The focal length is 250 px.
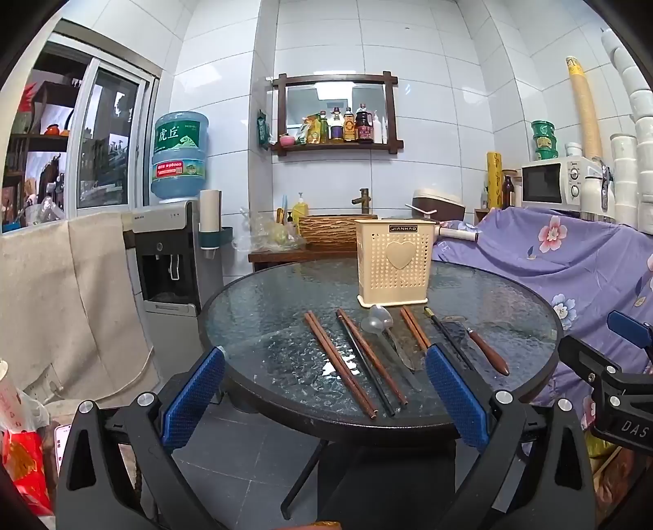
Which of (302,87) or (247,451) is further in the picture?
(302,87)

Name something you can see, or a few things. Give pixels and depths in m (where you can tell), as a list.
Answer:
- cream holder (394, 265): 0.430 m
- glass table (252, 309)

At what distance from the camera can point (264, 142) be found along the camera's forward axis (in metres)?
1.10

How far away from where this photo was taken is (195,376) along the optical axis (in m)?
0.08

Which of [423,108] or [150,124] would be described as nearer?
[150,124]

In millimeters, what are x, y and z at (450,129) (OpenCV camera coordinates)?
(793, -928, 1259)

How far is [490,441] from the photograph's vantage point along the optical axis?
0.149ft

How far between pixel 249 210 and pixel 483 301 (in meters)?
0.99

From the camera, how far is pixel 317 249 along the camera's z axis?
3.525 ft

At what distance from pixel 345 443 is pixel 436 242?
1.03 m

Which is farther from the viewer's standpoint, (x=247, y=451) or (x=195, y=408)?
(x=247, y=451)

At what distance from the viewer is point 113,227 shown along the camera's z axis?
73.6 centimetres

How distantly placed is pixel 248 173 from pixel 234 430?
1.16 metres

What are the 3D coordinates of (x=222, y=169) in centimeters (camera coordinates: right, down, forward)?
(-48.5, -48.9, 102.9)

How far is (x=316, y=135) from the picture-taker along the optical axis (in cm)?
125.5

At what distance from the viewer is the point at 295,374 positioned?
10.53 inches

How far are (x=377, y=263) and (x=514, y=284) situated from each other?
1.419ft

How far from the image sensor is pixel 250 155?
1042 millimetres
